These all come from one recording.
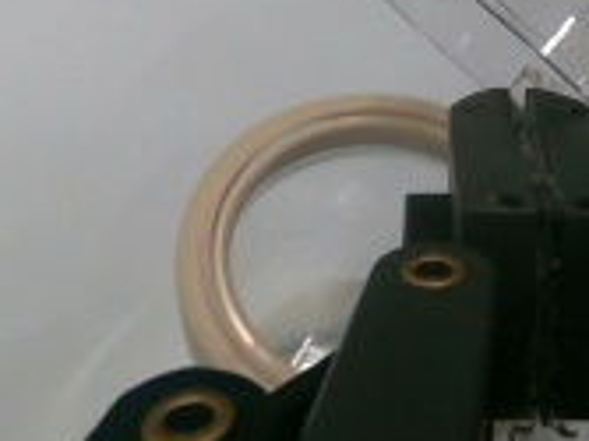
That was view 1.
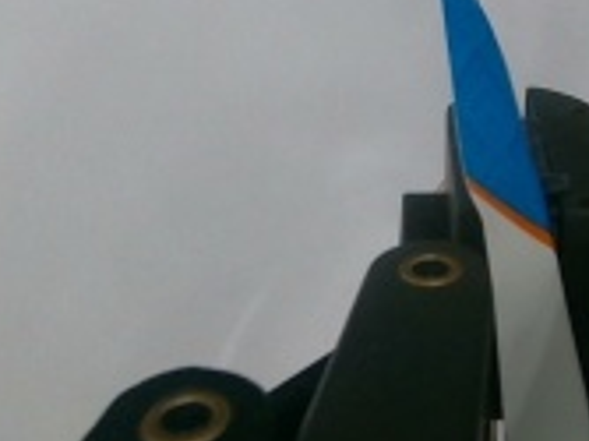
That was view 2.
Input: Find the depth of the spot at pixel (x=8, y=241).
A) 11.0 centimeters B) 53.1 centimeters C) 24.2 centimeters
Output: C
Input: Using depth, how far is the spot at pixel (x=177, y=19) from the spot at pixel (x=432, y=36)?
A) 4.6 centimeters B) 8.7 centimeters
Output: B
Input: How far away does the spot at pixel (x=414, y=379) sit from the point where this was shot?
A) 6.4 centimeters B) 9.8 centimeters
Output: A
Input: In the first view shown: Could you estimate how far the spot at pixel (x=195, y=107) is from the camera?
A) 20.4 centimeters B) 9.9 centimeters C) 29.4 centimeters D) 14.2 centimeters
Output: C
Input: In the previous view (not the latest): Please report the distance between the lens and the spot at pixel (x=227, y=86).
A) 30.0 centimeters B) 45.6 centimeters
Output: A
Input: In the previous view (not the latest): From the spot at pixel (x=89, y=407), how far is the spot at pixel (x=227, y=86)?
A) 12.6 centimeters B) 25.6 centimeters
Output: A
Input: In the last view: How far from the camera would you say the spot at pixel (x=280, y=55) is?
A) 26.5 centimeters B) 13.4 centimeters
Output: A
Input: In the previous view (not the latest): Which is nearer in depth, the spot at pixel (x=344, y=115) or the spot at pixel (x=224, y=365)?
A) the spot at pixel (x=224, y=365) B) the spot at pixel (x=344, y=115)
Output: A
